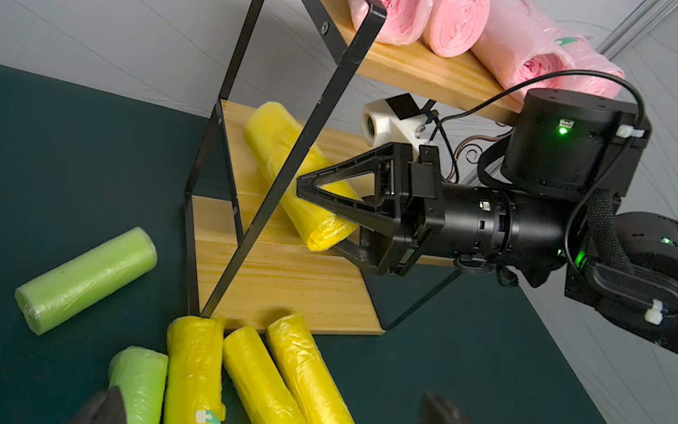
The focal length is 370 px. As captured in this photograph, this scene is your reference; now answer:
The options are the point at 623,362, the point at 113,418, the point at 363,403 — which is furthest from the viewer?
the point at 623,362

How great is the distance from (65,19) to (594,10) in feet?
3.021

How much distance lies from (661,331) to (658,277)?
3.1 centimetres

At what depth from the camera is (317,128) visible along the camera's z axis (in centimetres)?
23.7

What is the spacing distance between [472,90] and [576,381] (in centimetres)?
67.0

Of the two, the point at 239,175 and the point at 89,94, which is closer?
the point at 239,175

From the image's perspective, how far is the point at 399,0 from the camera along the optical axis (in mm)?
249

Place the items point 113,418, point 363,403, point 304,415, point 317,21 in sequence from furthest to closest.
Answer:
point 363,403
point 304,415
point 317,21
point 113,418

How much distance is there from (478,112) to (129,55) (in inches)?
21.68

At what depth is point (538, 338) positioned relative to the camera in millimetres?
781

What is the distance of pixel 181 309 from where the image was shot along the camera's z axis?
16.68 inches

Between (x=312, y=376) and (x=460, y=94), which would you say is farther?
(x=312, y=376)

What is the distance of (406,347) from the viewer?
584 millimetres

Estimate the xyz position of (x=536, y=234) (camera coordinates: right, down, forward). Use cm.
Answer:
(12.8, 1.4, 27.8)

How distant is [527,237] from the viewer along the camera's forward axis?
0.277 meters

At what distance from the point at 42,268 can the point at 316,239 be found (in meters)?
0.319

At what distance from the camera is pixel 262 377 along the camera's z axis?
381 mm

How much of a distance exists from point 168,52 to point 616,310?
2.075ft

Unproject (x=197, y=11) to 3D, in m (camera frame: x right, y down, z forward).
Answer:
(-0.225, -0.298, 0.554)

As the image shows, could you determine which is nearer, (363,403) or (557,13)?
(363,403)

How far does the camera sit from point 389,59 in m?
0.248

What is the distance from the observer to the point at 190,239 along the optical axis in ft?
1.556

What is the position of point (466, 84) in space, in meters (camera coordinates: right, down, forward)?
(0.091, -0.089, 0.297)
